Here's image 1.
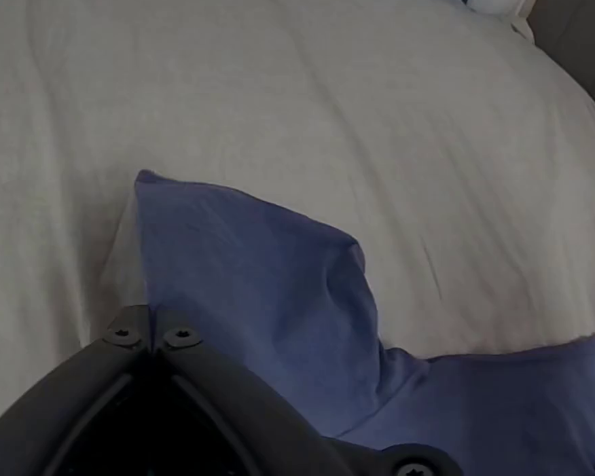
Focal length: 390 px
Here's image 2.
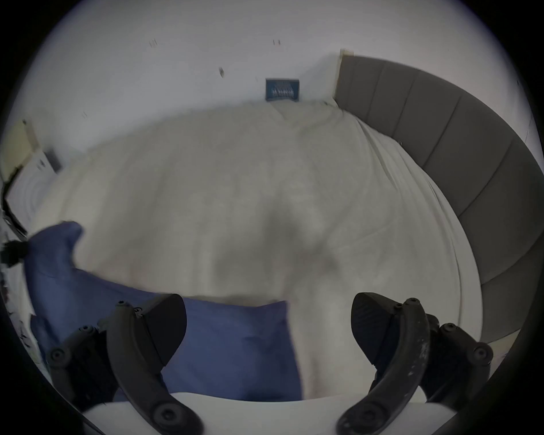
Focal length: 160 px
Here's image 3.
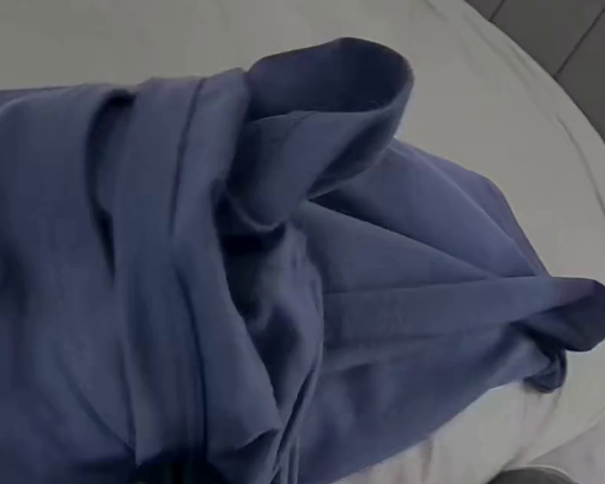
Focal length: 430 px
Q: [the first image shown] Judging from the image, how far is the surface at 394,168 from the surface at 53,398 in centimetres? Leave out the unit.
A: 34.7
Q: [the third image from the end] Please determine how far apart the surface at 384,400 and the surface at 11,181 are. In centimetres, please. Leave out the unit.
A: 28.0
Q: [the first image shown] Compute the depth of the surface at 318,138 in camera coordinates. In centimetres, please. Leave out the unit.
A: 34.6
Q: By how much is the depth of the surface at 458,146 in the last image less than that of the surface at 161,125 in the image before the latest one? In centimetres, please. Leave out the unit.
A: 22.9
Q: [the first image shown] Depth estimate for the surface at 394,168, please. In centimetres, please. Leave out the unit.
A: 36.6
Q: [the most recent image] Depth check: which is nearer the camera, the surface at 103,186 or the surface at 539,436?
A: surface at 103,186
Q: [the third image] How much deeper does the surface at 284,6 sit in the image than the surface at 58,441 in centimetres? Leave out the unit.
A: 24.3
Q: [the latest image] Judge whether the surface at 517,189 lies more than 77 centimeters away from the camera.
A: no
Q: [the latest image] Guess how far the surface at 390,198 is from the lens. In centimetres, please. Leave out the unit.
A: 18.6
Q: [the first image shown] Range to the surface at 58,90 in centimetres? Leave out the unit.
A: 25.8
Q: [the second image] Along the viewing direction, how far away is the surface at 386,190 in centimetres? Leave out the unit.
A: 26.5
